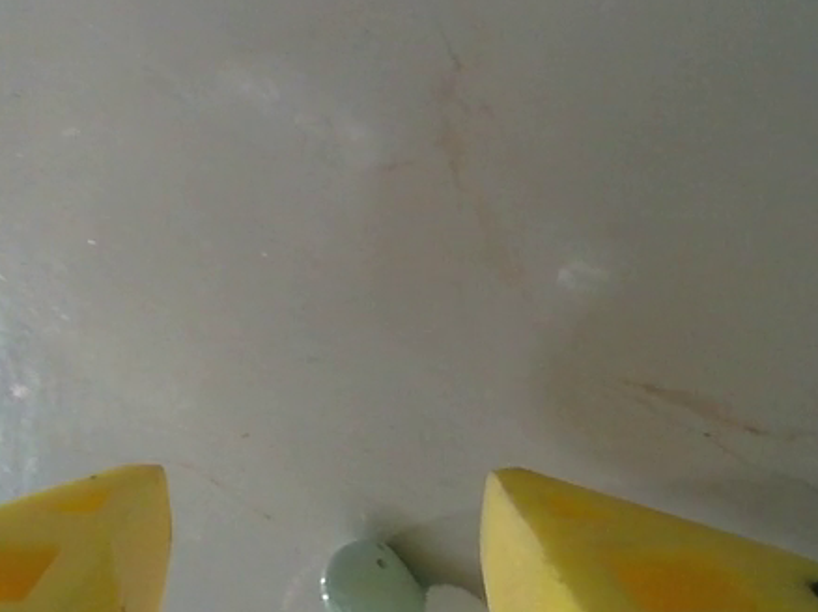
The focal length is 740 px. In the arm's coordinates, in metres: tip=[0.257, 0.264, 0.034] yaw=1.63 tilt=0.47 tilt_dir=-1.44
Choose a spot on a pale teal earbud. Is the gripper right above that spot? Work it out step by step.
Pale teal earbud: pixel (376, 603)
Spot straight below the gripper: (388, 404)
Error right in the image ~ 0.003 m
Error up in the image ~ -0.034 m
Image right, in the arm's axes = (cos(yaw), sin(yaw)) = (cos(1.63), sin(1.63)) = (-0.059, 0.998)
Image up, in the arm's axes = (-sin(yaw), cos(yaw)) = (-0.998, -0.059)
Move = error right * image right + error up * image up = 0.003 * (-0.059, 0.998) + (-0.034) * (-0.998, -0.059) = (0.034, 0.005) m
Target = tip + move = (0.257, 0.264) + (0.034, 0.005) = (0.291, 0.269) m
Distance to move = sqrt(0.034**2 + 0.005**2) = 0.034 m
Lined up (within 0.02 m)? 0.034 >= 0.02, so no
